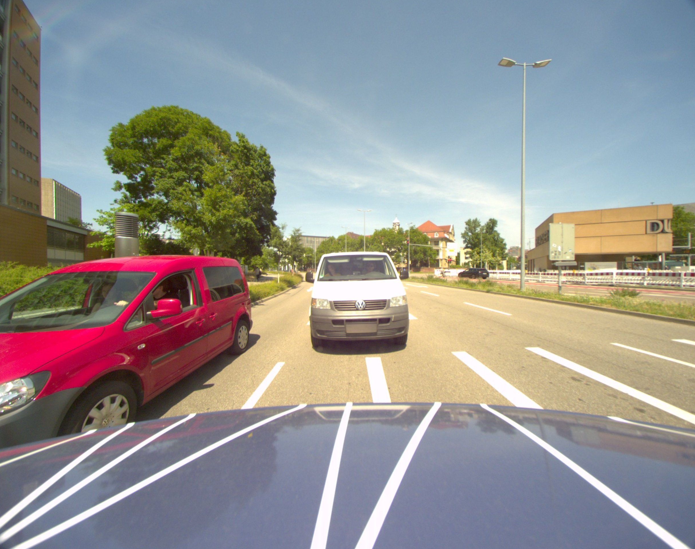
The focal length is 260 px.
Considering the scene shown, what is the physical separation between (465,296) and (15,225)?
26307mm

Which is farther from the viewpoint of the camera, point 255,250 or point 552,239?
point 255,250

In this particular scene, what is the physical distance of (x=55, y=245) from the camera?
1954 centimetres

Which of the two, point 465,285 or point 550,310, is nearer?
point 550,310

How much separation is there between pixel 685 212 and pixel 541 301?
114695 millimetres

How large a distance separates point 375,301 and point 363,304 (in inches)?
11.0

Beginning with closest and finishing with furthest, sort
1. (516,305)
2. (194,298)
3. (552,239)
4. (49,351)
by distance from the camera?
(49,351) → (194,298) → (516,305) → (552,239)

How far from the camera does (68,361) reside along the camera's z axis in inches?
82.1

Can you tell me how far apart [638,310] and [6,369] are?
1223 cm

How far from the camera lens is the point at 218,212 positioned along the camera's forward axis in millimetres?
8999

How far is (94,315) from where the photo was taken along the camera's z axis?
12.2 ft

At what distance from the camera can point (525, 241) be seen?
1349cm

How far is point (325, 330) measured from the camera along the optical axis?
433 centimetres

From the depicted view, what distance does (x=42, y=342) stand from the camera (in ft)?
8.31

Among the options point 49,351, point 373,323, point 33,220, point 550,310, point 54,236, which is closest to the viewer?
point 49,351

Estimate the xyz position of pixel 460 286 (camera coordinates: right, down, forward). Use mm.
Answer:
(8177, 886, 18793)

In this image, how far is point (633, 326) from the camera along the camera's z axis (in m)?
6.67

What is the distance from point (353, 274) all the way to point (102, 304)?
5.19m

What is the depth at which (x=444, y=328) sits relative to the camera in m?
7.03

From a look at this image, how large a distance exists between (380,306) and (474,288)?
14276mm

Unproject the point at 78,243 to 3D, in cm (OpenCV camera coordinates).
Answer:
(-2316, -264, 2268)

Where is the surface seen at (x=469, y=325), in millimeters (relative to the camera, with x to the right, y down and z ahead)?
(3429, 1423, 7300)

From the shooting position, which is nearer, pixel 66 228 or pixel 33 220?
pixel 33 220
